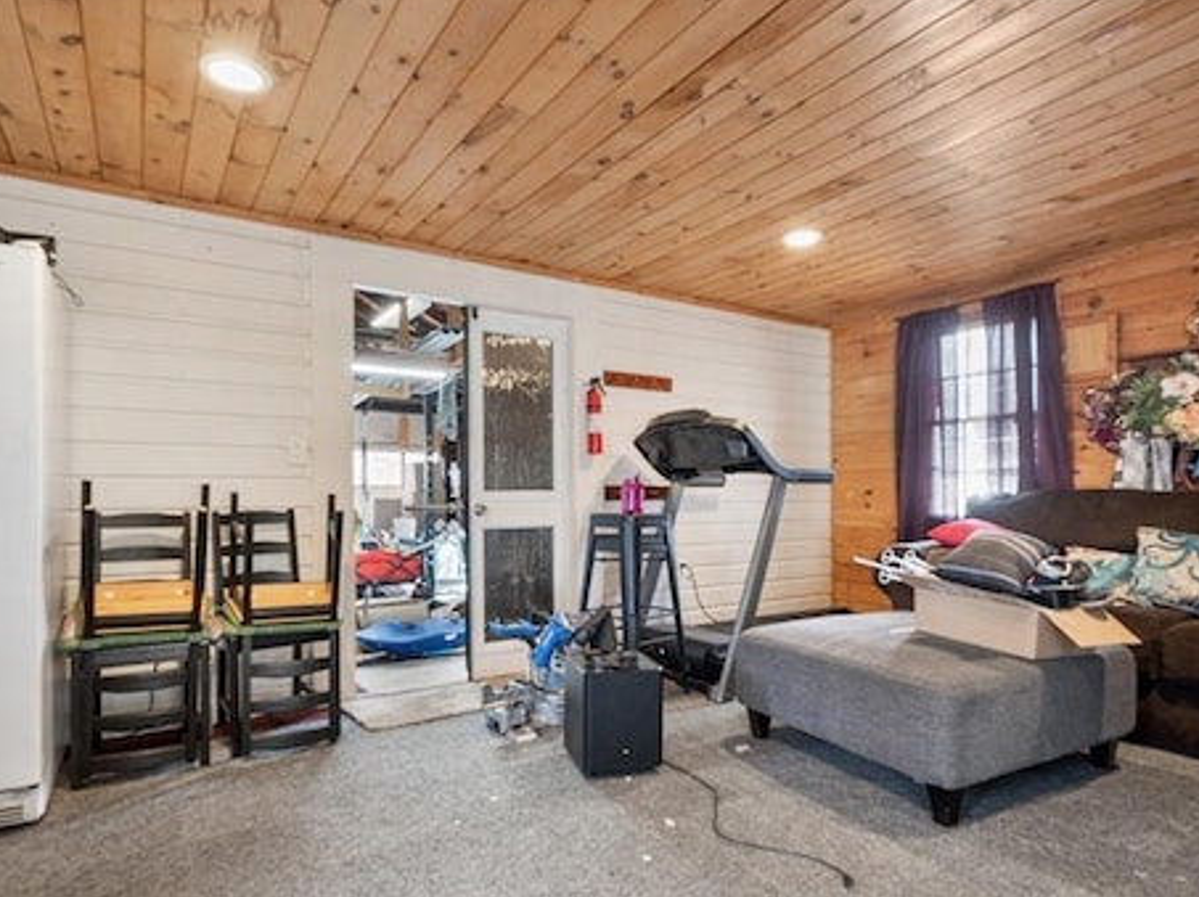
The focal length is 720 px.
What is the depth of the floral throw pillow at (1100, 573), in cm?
339.5
